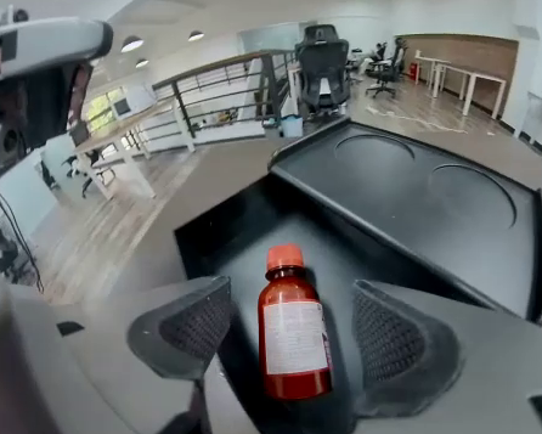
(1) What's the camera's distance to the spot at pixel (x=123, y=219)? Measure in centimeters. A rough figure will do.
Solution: 196 centimetres, roughly.
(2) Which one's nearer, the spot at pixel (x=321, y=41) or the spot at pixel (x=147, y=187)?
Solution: That's the spot at pixel (x=321, y=41).
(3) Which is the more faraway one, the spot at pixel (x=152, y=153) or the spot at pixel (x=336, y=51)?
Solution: The spot at pixel (x=152, y=153) is more distant.
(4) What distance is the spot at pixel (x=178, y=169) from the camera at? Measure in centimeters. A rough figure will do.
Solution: It's about 246 centimetres away.
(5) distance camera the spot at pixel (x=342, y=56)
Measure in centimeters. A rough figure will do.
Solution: Roughly 147 centimetres.
